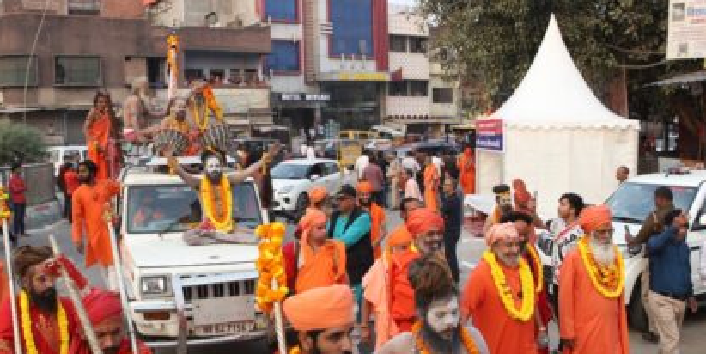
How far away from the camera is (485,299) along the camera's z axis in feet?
16.6

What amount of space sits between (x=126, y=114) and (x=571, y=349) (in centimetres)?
715

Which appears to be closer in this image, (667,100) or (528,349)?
(528,349)

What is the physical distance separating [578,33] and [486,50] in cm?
232

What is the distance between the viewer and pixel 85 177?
31.1 feet

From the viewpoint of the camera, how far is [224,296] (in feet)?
23.0

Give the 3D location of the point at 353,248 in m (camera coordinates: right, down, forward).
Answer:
(0.00, 0.71, 7.63)

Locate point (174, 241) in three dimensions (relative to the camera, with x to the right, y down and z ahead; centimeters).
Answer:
(-183, 66, 777)

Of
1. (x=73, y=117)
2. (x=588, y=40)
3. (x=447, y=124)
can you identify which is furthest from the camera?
(x=447, y=124)

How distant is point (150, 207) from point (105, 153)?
126 inches

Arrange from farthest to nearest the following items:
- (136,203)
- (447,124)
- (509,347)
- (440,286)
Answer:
(447,124) → (136,203) → (509,347) → (440,286)

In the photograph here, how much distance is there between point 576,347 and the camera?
18.0 feet

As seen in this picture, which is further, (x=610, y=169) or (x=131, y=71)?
(x=131, y=71)

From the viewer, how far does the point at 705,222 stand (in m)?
9.08

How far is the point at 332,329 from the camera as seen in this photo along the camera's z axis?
3.03m

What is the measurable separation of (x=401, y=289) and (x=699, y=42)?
12509 mm

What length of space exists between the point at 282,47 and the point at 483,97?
29.5 meters

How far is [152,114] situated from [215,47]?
34.3 m

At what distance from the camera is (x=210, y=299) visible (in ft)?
22.8

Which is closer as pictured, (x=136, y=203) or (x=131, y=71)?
(x=136, y=203)

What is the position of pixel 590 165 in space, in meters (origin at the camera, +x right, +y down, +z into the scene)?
(4.75, -0.22, 15.72)

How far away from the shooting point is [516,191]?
989 cm

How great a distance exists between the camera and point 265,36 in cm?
4603
